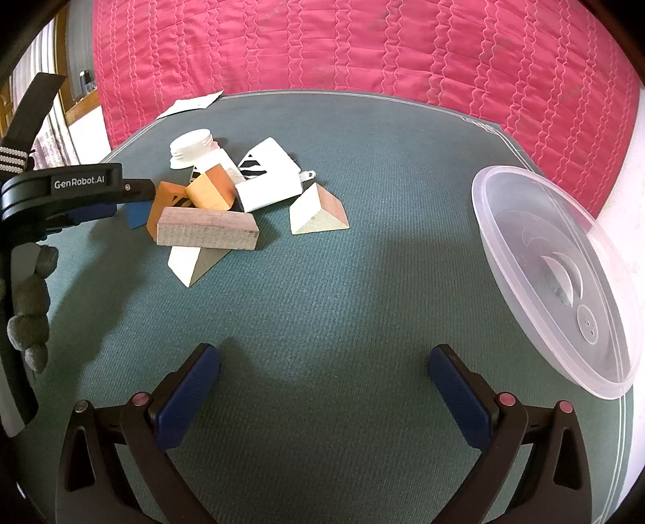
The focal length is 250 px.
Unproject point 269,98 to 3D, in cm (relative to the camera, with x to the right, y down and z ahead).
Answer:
(-10.3, -33.3, 38.3)

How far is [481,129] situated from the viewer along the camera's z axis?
0.338m

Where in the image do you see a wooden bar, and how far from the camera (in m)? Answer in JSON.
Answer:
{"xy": [208, 232], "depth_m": 0.127}

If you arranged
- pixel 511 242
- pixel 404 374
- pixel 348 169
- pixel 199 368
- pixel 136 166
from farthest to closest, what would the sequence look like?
pixel 136 166 > pixel 348 169 > pixel 511 242 > pixel 404 374 > pixel 199 368

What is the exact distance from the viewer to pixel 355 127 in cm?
28.0

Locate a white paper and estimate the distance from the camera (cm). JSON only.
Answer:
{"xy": [194, 104], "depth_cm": 39.8}

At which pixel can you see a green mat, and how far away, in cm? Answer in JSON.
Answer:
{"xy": [323, 282], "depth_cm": 13.8}

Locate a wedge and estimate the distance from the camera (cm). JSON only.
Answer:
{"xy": [319, 212], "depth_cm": 14.9}

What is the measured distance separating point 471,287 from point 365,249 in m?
0.073

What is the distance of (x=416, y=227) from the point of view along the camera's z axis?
167mm

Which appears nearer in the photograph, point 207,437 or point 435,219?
point 207,437

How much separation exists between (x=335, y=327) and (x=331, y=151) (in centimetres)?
18.8

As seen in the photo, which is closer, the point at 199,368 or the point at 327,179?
the point at 199,368

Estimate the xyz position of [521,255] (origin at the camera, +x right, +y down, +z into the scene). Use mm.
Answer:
(158, -14, 152)

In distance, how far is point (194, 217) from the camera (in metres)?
0.125

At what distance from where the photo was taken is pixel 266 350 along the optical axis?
0.114 meters

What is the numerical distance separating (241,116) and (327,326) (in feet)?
1.180

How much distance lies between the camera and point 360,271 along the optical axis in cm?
14.3

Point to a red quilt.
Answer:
[363, 48]

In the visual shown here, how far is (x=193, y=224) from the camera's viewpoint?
0.121m

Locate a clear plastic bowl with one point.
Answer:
[508,258]

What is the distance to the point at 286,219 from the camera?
0.553 feet

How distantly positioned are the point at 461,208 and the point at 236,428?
0.221 metres
